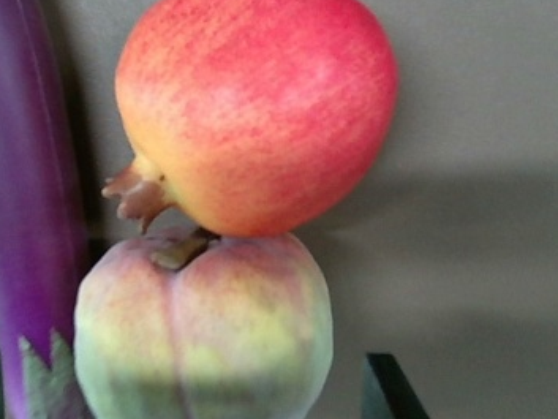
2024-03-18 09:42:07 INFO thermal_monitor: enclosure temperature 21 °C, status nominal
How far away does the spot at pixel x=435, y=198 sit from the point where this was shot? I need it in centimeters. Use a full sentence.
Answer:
The spot at pixel x=435, y=198 sits 21.4 cm from the camera.
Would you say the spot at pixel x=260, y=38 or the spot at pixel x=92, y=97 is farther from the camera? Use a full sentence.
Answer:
Between the spot at pixel x=260, y=38 and the spot at pixel x=92, y=97, the one lying at greater depth is the spot at pixel x=92, y=97.
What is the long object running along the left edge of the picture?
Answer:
A purple eggplant
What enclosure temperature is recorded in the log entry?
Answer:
The recorded enclosure temperature is 21 °C.
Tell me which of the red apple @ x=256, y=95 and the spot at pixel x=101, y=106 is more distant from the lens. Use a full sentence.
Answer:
Checking the red apple @ x=256, y=95 against the spot at pixel x=101, y=106, the farther from the camera turns out to be the spot at pixel x=101, y=106.
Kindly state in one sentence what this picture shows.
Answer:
The picture shows a pomegranate, a peach-like fruit and part of an eggplant placed close together on a grey surface.
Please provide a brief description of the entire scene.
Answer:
A red and yellow pomegranate lies above a pale green and pink fruit resembling a peach, with a long purple eggplant along the left side. The items rest on a plain grey surface with soft shadows to the right. A dark object, likely part of the gripper, is visible at the bottom edge.
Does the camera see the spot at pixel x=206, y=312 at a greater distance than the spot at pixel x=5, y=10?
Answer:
no
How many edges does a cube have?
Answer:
Twelve edges
